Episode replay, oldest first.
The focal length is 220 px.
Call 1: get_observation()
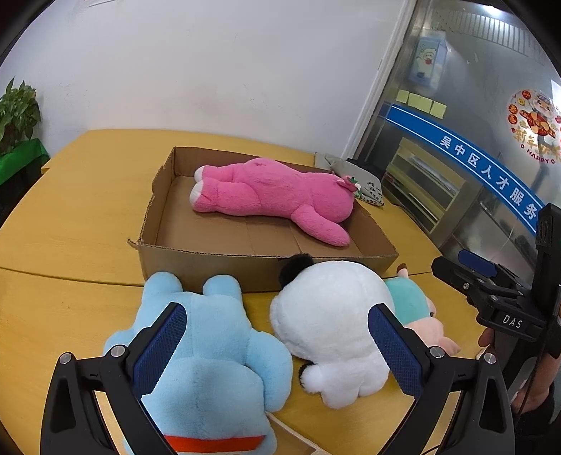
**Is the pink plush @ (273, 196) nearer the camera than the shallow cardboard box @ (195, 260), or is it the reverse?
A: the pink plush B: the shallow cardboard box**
B

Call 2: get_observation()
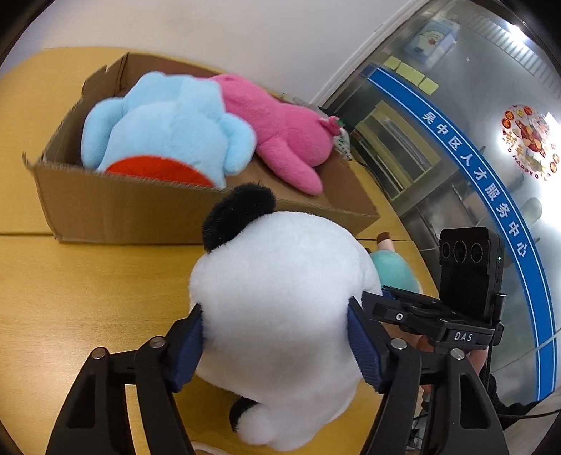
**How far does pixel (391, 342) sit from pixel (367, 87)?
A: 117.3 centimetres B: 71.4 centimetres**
A

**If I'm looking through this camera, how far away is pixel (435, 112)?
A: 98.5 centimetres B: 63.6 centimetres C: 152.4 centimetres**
B

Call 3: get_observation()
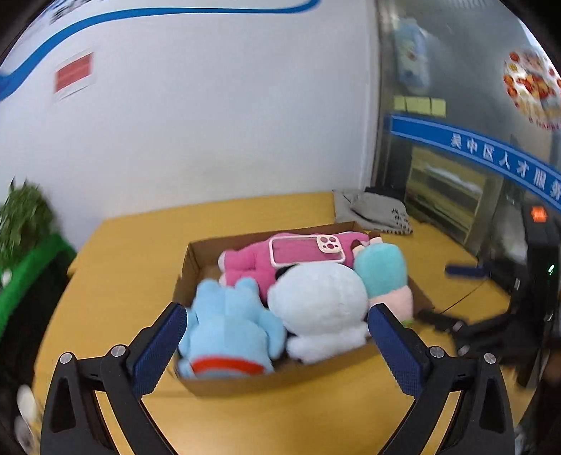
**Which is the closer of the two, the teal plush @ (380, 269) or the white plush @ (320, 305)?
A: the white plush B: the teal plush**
A

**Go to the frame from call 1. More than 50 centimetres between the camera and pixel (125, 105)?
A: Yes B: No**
A

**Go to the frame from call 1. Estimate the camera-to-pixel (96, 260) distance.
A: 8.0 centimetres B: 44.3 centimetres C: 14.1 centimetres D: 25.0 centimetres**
D

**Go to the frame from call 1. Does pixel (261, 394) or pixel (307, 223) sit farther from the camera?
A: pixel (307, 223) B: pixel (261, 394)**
A

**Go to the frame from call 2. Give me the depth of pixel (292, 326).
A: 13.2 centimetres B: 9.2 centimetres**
B

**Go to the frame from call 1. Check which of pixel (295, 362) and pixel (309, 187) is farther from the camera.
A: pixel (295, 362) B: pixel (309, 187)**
B

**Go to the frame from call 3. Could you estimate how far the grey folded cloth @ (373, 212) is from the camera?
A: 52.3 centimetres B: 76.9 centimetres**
B

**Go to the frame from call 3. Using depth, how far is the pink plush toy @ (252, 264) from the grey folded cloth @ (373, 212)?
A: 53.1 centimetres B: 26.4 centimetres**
A

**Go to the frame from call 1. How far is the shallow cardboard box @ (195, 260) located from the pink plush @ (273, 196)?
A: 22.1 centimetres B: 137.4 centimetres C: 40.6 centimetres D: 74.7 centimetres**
A

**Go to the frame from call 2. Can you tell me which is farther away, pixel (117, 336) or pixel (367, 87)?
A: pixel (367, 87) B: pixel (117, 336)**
A

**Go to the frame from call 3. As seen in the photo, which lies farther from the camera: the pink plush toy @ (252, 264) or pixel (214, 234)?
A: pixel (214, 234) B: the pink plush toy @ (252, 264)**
A

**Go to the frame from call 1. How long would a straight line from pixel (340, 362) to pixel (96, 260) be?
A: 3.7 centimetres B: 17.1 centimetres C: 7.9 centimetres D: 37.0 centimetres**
D

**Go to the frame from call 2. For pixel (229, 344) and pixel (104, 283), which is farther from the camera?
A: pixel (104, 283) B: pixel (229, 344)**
A

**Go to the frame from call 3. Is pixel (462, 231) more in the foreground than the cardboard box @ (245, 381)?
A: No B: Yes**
A

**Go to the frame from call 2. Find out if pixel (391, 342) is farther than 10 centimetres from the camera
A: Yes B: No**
B

